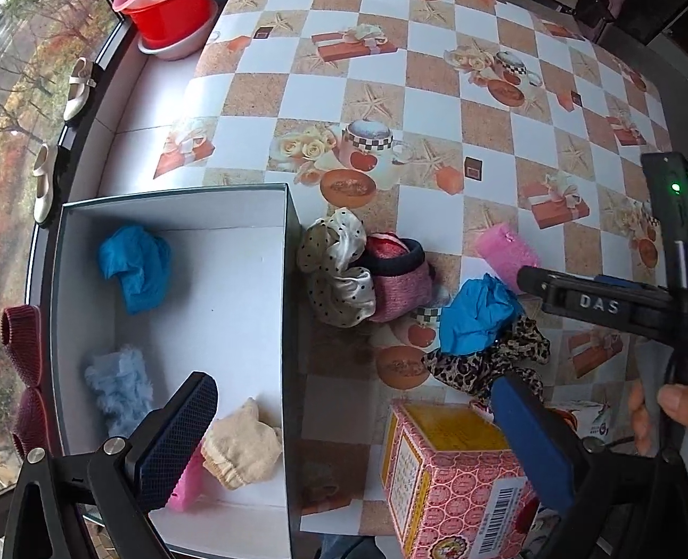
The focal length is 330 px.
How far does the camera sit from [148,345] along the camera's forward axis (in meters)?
0.278

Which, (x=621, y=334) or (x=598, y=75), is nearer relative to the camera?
(x=621, y=334)

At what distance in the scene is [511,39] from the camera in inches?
12.83

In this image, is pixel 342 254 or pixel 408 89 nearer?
pixel 342 254

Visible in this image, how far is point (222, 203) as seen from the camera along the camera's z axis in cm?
22.8

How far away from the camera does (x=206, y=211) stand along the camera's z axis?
0.243m

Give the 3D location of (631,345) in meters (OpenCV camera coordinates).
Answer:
(0.371, 0.085, 0.293)

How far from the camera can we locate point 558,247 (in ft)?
0.993

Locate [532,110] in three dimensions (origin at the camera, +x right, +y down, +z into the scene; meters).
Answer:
(0.233, -0.212, 0.319)

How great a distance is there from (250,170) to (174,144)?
10.2 cm

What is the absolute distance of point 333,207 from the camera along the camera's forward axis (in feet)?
0.988

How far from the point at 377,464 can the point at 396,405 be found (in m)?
0.069

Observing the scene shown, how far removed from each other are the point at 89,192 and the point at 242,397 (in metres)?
0.998

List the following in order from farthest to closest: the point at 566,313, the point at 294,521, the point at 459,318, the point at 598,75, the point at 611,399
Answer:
1. the point at 598,75
2. the point at 611,399
3. the point at 459,318
4. the point at 294,521
5. the point at 566,313

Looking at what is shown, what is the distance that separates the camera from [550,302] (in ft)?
0.472

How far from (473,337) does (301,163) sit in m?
0.225

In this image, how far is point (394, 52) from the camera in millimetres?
320

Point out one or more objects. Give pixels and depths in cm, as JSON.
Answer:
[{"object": "table", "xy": [468, 93], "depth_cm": 31.8}]
